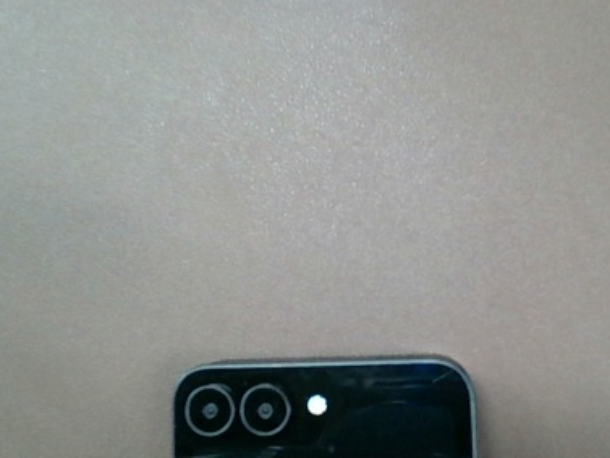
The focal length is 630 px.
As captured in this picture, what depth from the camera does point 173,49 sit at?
17.9 centimetres

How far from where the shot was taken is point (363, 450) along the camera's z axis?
0.474 ft

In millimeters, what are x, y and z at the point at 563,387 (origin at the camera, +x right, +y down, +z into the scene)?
(64, 40, 147)

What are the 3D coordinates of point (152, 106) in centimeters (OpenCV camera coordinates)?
(-4.0, -3.3, 17.8)

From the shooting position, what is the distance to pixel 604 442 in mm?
143

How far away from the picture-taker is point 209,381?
0.495ft

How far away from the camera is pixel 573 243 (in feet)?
0.497

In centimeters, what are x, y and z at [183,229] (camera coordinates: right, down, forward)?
(-3.1, 0.0, 17.1)

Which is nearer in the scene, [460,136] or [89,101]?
[460,136]

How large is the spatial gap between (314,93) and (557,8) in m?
0.067

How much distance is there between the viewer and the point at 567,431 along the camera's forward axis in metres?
0.146

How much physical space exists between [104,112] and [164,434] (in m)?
0.088

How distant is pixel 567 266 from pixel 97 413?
0.127m

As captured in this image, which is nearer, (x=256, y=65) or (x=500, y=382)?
(x=500, y=382)

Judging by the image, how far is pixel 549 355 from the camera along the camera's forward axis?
0.489 feet

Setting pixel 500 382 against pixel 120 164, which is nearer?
pixel 500 382

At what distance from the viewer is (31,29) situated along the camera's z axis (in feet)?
0.618

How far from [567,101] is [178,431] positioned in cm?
12.7

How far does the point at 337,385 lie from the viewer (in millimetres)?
148

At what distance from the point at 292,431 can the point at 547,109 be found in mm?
103

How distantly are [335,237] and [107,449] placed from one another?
81 mm
